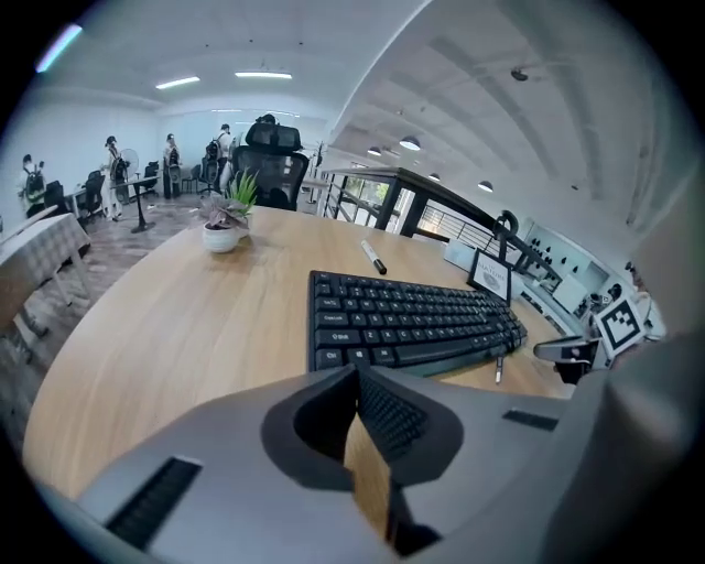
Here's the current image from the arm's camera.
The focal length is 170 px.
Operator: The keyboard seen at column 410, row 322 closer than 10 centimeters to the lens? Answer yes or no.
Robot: no
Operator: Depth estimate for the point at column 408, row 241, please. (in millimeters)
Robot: 617 millimeters
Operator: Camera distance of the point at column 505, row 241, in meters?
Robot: 0.640 meters
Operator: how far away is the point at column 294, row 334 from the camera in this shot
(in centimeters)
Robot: 16.0 centimeters
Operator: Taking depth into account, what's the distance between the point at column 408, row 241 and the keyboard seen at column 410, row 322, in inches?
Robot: 20.2 inches
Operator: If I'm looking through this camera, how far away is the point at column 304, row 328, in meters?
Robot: 0.169 meters
